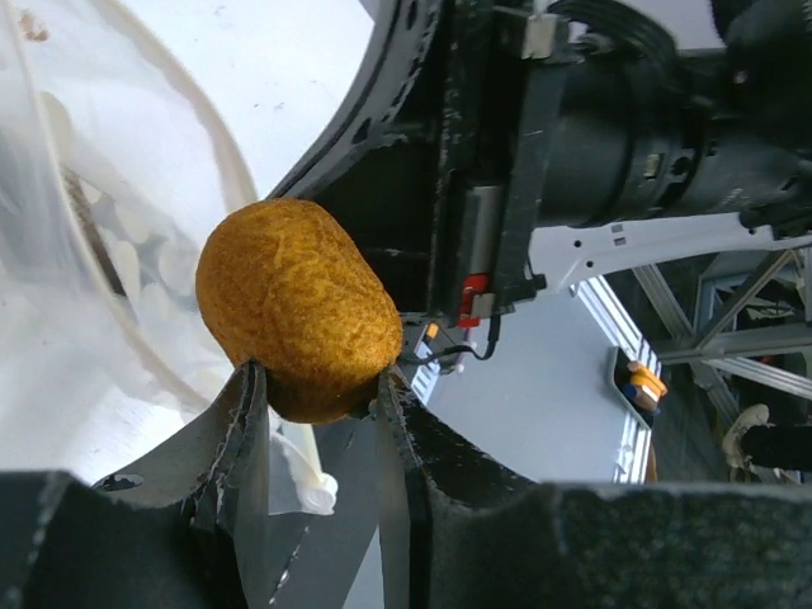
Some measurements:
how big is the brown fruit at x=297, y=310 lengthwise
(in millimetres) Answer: 62
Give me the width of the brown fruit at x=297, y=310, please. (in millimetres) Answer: 44
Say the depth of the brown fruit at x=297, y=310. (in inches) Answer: 5.2
